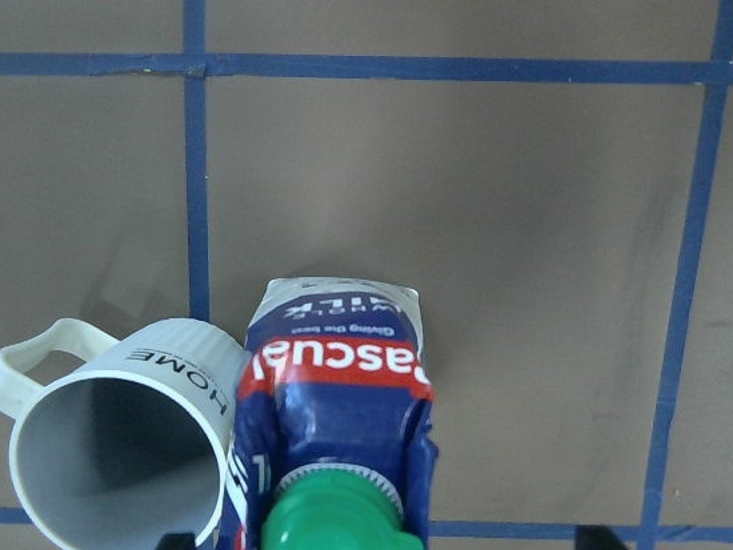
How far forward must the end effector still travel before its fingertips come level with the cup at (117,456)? 13.1 centimeters
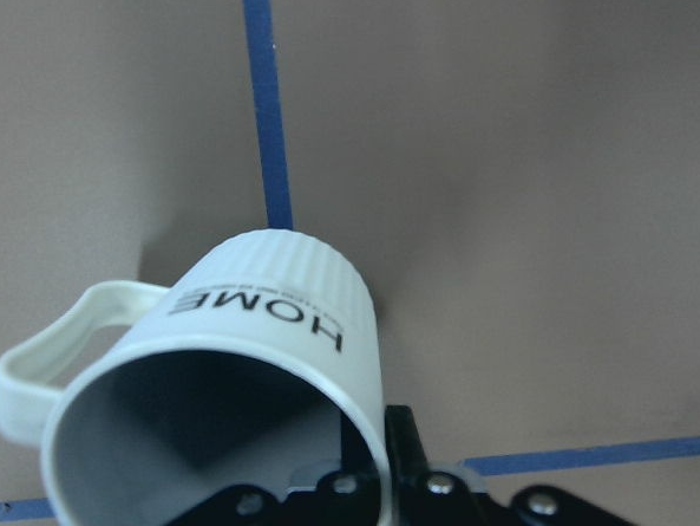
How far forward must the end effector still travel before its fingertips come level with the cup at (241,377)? 6.3 centimeters
